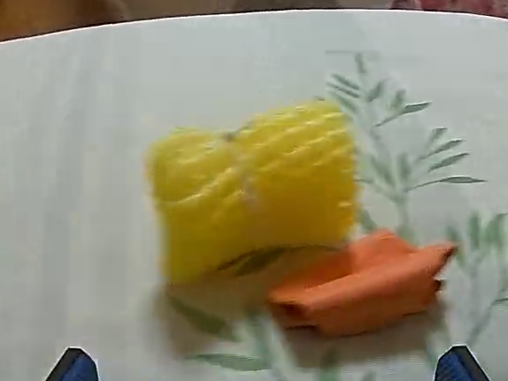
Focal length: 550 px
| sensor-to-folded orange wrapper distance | 15.5 cm |
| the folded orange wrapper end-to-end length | 6.0 cm |
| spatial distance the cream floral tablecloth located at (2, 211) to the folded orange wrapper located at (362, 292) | 14.6 cm |
